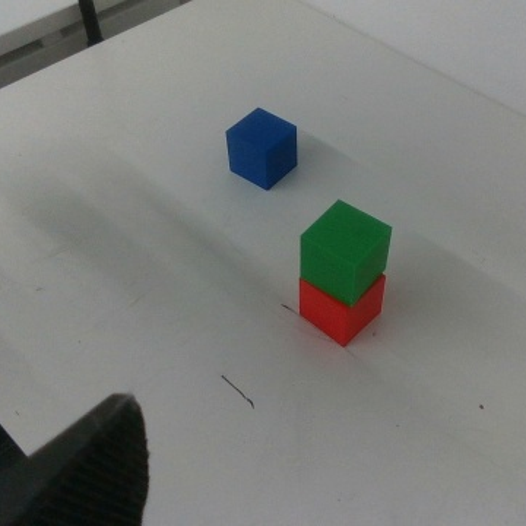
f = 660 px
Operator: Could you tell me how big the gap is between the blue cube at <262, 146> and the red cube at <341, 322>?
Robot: About 14.9 cm
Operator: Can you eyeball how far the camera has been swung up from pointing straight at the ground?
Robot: About 41 degrees
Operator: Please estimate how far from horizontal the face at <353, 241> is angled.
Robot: About 2 degrees
